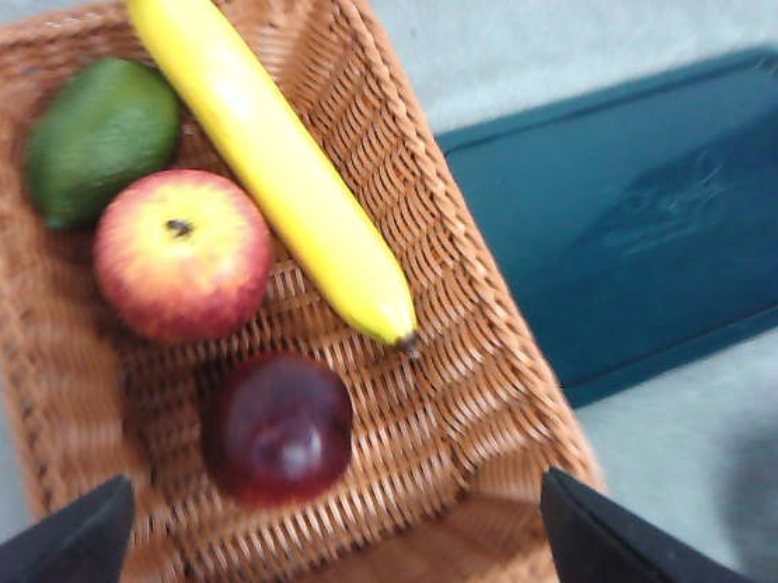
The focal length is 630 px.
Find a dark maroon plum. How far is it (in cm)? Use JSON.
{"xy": [281, 429], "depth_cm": 22.9}
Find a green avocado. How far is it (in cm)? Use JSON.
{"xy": [101, 135], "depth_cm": 26.7}
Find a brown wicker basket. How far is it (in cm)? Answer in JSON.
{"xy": [468, 463], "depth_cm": 29.0}
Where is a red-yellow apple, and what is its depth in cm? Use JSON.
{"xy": [181, 252], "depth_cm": 23.9}
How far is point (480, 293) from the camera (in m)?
0.266
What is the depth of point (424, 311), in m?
0.293
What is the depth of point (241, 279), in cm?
25.0
